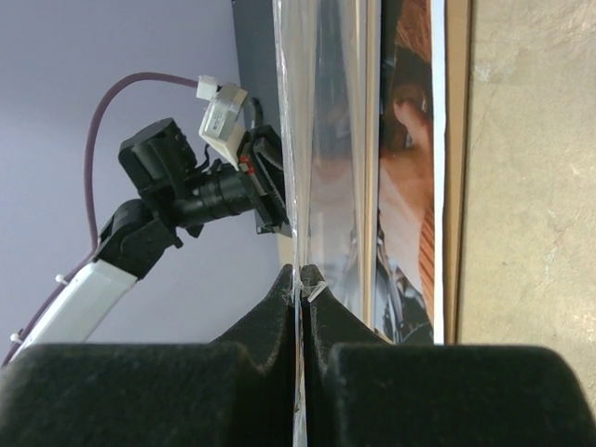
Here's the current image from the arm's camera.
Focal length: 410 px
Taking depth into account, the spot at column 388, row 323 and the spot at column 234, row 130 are 25.5 cm apart.
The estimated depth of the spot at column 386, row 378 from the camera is 3.2 cm.
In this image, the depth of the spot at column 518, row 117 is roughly 24.7 cm.
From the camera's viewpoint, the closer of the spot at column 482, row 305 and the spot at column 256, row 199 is the spot at column 482, row 305.
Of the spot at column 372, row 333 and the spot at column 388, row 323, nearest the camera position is the spot at column 372, row 333.
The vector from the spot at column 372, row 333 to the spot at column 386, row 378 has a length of 5.2 cm.
